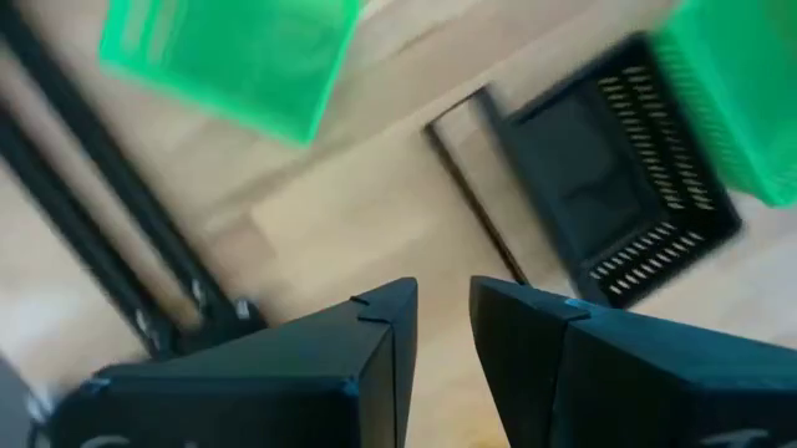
<question>To remove the black basket @ x=620, y=186 from the shot by discarding one half, left or right, which half goes?</question>
<answer>right</answer>
<question>If this photo were cut into a left photo and a right photo, which one, left or right, would the green basket @ x=244, y=55 mostly be missing from?</question>
<answer>right</answer>
<question>Would the black basket @ x=620, y=186 survive a crop that discards the right half of the image?</question>
<answer>no</answer>
<question>Moving the green basket @ x=244, y=55 away from the photo's centre by pulling: which side is the puller on, right or left?</question>
<answer>left</answer>
